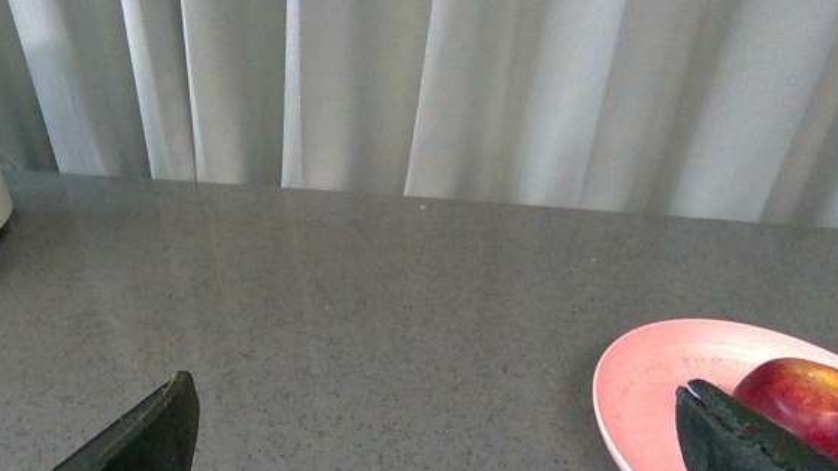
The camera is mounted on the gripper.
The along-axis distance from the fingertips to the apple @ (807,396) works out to 182mm.
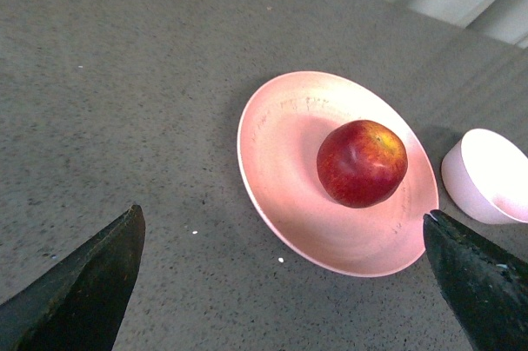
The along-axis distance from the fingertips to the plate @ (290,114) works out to 273mm.
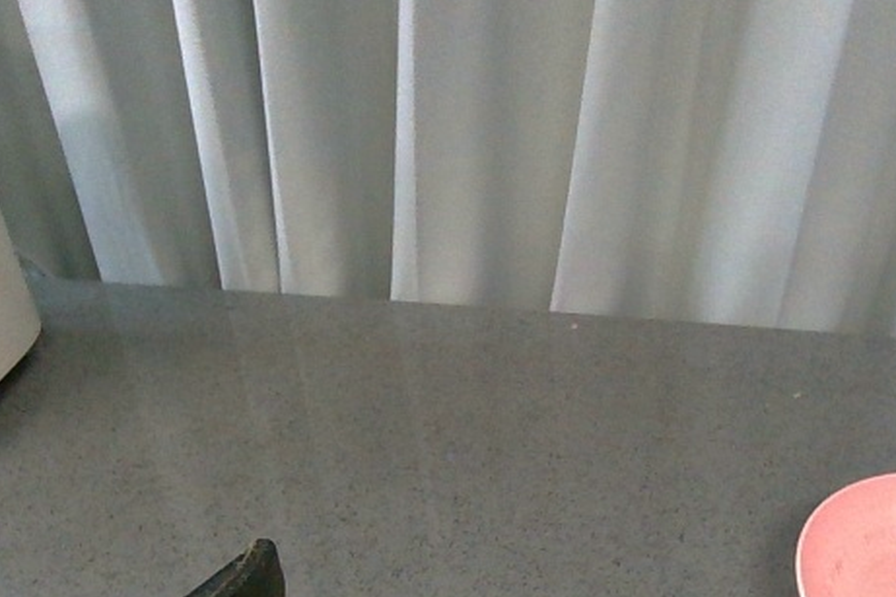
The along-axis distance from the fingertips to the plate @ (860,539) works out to 277mm.
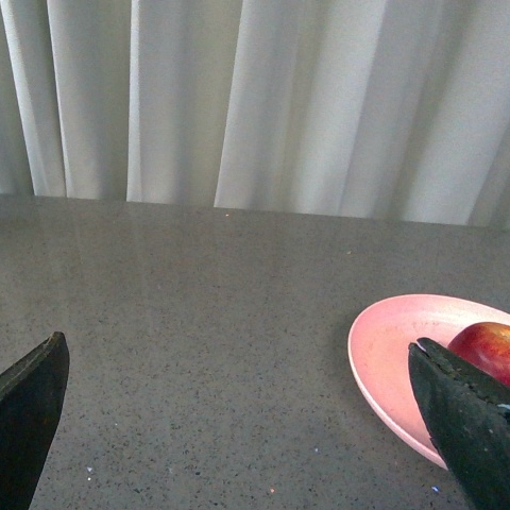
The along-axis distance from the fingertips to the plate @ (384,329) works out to 279mm.
